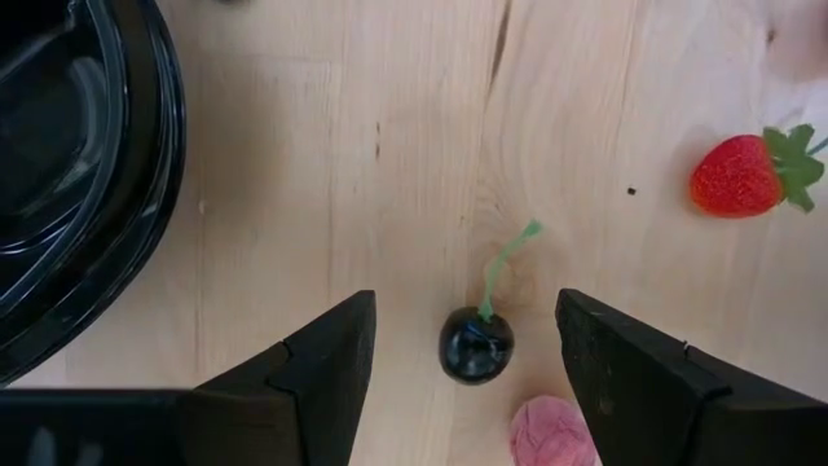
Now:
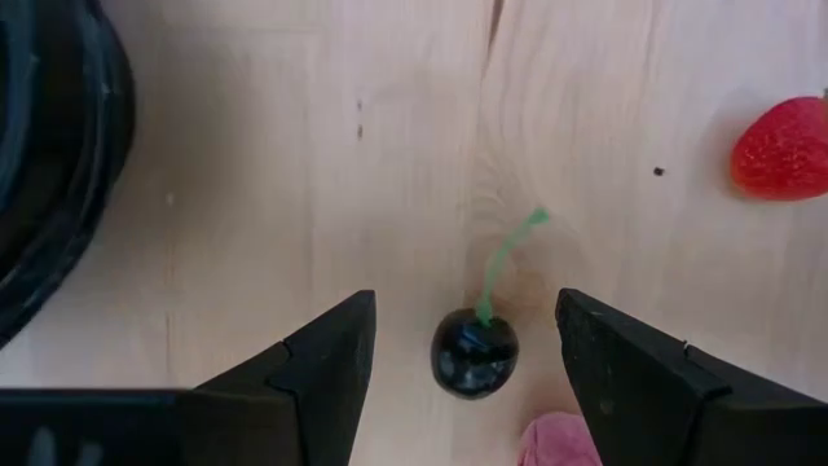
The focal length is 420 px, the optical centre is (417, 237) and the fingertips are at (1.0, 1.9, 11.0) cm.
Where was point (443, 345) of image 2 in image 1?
[449, 338]
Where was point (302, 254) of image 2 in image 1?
[322, 257]
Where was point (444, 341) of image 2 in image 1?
[450, 334]
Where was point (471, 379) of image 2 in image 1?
[473, 368]
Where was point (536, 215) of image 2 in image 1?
[530, 227]
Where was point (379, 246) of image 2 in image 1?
[393, 251]
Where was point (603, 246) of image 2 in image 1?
[586, 253]
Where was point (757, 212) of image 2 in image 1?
[711, 227]
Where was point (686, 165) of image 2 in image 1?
[654, 186]
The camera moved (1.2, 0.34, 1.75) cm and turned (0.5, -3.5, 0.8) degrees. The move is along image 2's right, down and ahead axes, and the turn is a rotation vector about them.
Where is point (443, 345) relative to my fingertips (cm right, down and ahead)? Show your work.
Same point in image 1: (449, 338)
Lens distortion: small
With the camera's turn undone = (449, 338) rotated by (-0.5, 3.5, -0.8) degrees = (477, 342)
Shift in x = 477 - 443 = 34 px
Pixels from centre = 477 - 417 = 60 px
Depth = (focal length * move right - pixels from centre * move ahead) / shift = (420 * 1.2 - 60 * 1.75) / 34 = (504 - 105) / 34 = 399 / 34 = 11.7 cm
Right of the camera = (x - centre x) * depth / focal length = (443 - 417) * 11.7 / 420 = 0.7 cm
Down from the camera = (y - centre y) * depth / focal length = (345 - 237) * 11.7 / 420 = 3.0 cm
From the fingertips = (right, down, depth) - fingertips = (0.7, 3.0, 11.7) - (1.0, 1.9, 11.0) = (-0.3, 1.1, 0.7) cm
Would the fingertips close on that exact spot? maybe
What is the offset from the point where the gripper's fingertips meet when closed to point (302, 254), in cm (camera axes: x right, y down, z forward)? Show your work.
Same point in image 1: (322, 257)
Lens distortion: small
With the camera's turn undone = (322, 257) rotated by (-0.5, 3.5, -0.8) degrees = (349, 262)
Shift in x = 349 - 302 = 47 px
Pixels from centre = 349 - 417 = -68 px
Depth = (focal length * move right - pixels from centre * move ahead) / shift = (420 * 1.2 - (-68) * 1.75) / 47 = (504 - (-119)) / 47 = 623 / 47 = 13.3 cm
Right of the camera = (x - centre x) * depth / focal length = (302 - 417) * 13.3 / 420 = -3.6 cm
Down from the camera = (y - centre y) * depth / focal length = (254 - 237) * 13.3 / 420 = 0.5 cm
From the fingertips = (right, down, depth) - fingertips = (-3.6, 0.5, 13.3) - (1.0, 1.9, 11.0) = (-4.6, -1.4, 2.3) cm
Would the fingertips close on that exact spot? no
